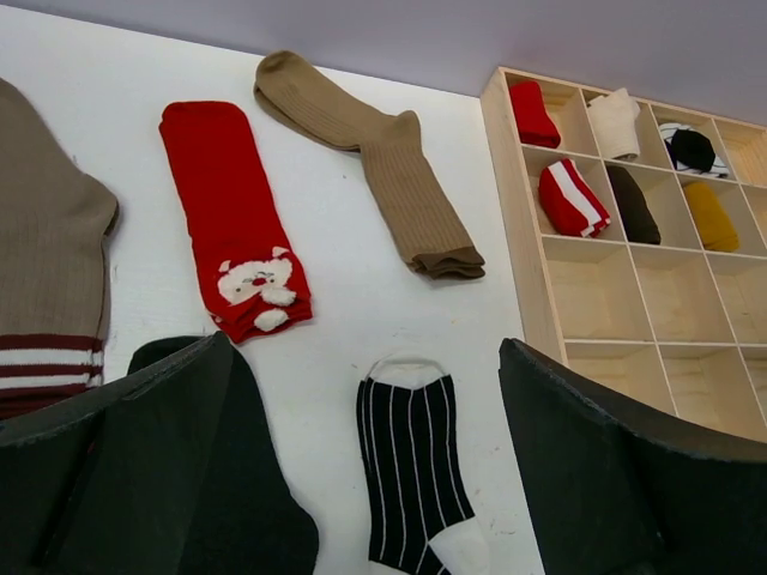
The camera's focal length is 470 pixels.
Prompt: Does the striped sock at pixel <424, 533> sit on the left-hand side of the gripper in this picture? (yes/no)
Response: no

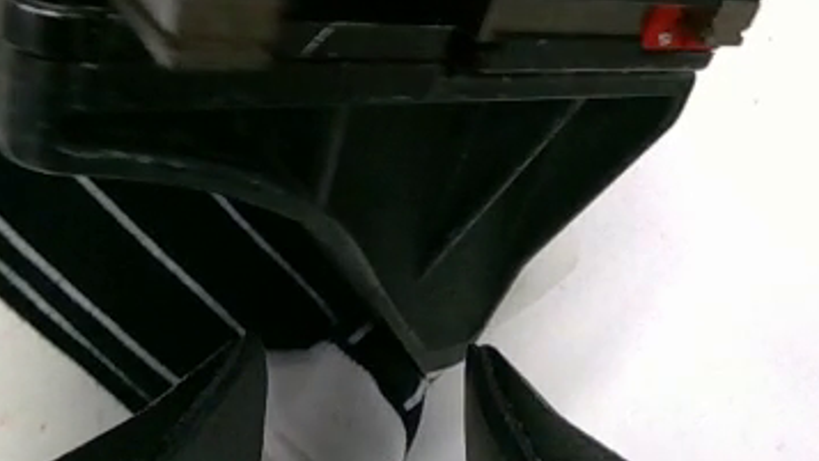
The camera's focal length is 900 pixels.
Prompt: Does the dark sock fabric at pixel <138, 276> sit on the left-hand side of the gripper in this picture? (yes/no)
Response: yes

